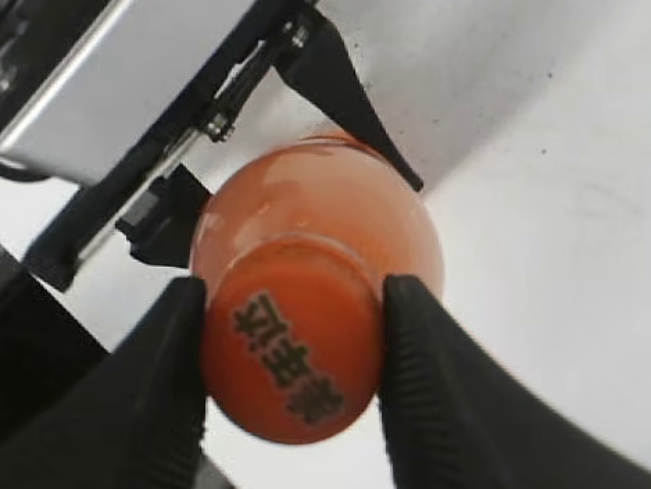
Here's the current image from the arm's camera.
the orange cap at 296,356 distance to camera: 0.105m.
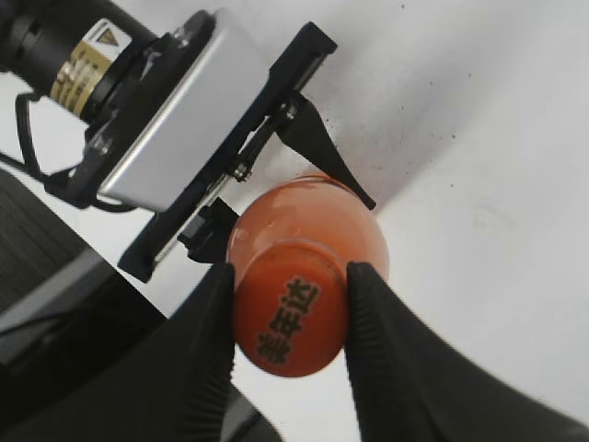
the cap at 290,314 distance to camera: 0.107m.
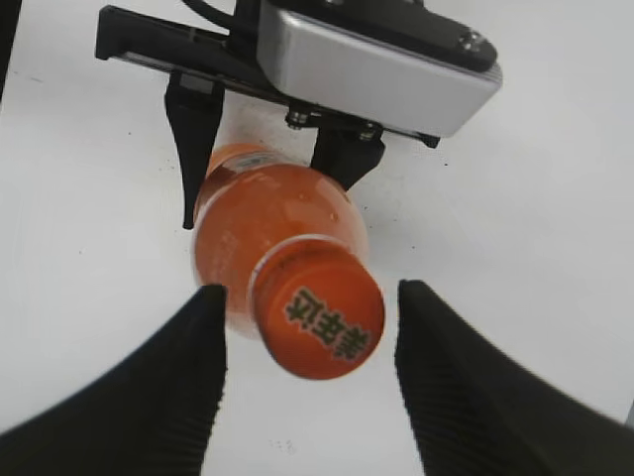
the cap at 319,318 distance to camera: 0.107m.
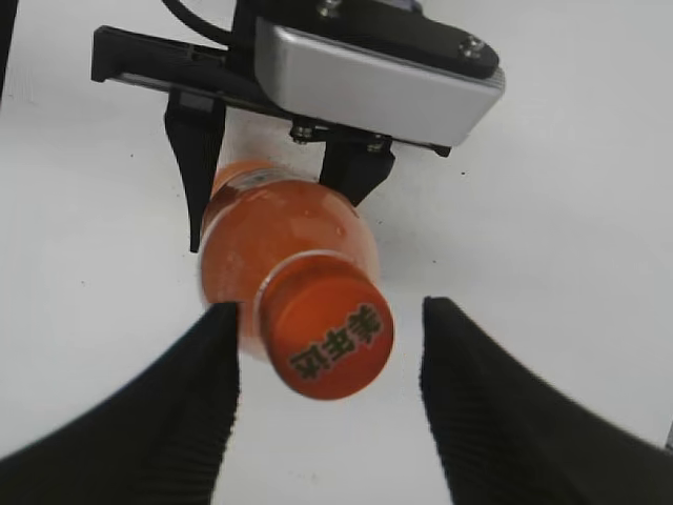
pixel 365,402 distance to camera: 0.391m.
